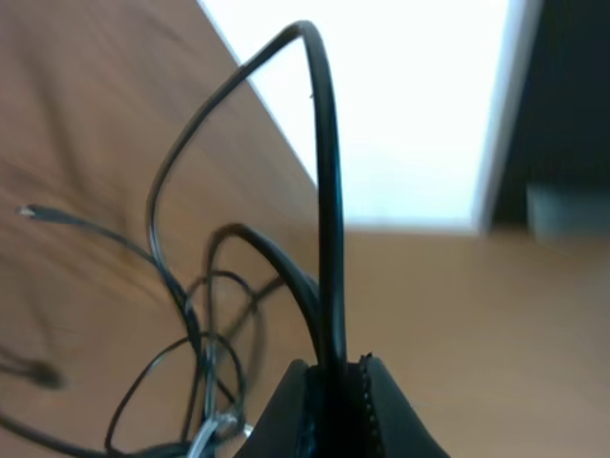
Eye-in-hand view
the spot at (534, 271) depth from viewpoint: 94.4cm.
the spot at (4, 213) depth from viewpoint: 29.8cm.
the spot at (181, 209) depth from viewpoint: 48.1cm.
the spot at (8, 149) depth from viewpoint: 29.8cm.
the spot at (369, 258) depth from viewpoint: 108.7cm.
the spot at (18, 237) depth from viewpoint: 30.8cm.
estimated depth of the spot at (571, 33): 46.9cm.
range the spot at (571, 33) to the spot at (4, 213): 59.7cm.
